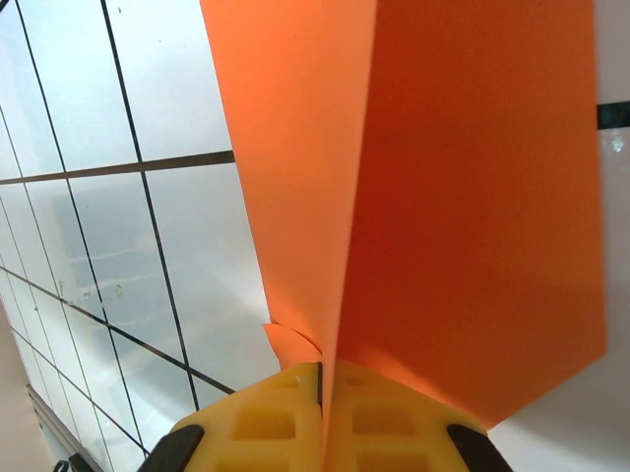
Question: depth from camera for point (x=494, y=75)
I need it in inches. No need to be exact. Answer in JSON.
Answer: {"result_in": 3}

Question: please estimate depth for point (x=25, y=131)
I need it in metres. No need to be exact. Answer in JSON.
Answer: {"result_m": 0.26}

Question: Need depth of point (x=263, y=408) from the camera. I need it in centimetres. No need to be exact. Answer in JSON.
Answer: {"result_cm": 7}

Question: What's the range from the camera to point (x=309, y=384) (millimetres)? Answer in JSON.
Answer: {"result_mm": 77}

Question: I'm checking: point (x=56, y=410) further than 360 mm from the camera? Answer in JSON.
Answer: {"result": true}

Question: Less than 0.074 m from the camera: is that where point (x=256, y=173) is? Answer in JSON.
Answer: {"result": false}

